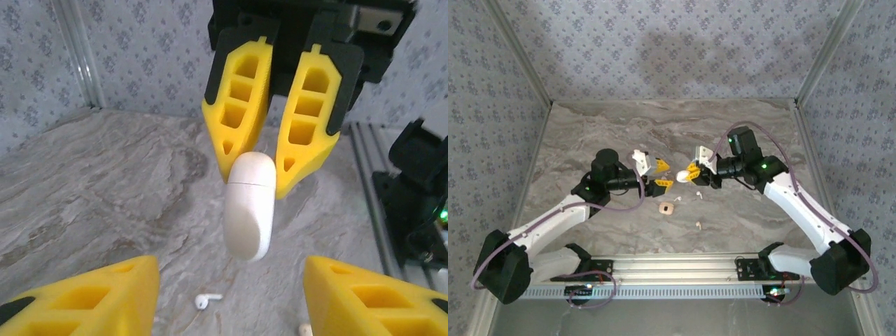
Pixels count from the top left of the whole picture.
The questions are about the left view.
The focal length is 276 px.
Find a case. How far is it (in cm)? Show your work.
Pixel: (249, 207)
Edges: (245, 260), (253, 152)
Size in the image = sqrt((253 - 245)^2 + (260 - 152)^2) = 108 px
Actual size: about 4.5 cm
Depth = focal length * actual size / size in the image = 276 * 4.5 / 108 = 11.5 cm
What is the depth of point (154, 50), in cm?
70.5
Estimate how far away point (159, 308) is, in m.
0.32
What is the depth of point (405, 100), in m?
0.64
